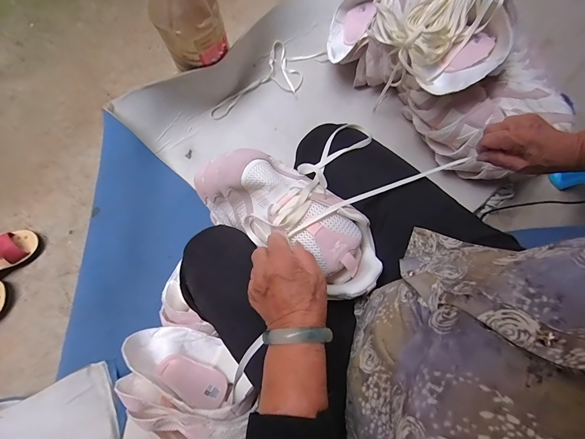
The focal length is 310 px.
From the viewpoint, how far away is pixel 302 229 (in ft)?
1.20

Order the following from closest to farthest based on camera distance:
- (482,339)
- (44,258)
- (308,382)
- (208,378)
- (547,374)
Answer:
(547,374), (482,339), (308,382), (208,378), (44,258)

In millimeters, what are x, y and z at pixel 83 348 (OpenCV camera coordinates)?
(-466, 287, 687)

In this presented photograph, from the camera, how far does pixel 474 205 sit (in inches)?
31.13

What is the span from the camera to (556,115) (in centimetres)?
68.6

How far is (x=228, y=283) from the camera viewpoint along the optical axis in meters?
0.37

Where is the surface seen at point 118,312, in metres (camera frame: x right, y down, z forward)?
(-0.401, 0.214, 0.712)

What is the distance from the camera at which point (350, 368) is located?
33.0 centimetres

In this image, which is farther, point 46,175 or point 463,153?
point 46,175

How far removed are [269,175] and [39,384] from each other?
2.626 ft

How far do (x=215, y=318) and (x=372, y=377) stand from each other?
0.648 feet

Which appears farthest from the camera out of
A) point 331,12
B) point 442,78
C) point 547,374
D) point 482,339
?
point 331,12

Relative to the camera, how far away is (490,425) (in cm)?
17.1

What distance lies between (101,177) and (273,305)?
64.2 centimetres

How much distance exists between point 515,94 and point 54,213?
1181 mm

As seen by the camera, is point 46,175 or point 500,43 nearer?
point 500,43

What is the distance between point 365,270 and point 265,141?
56.4cm

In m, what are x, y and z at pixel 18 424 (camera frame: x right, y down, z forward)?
(-0.581, 0.434, 0.653)

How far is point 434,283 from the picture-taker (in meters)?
0.30

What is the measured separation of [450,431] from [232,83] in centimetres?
90.3

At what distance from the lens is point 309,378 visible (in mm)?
255

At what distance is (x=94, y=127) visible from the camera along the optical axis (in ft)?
2.84

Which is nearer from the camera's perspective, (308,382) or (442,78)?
(308,382)
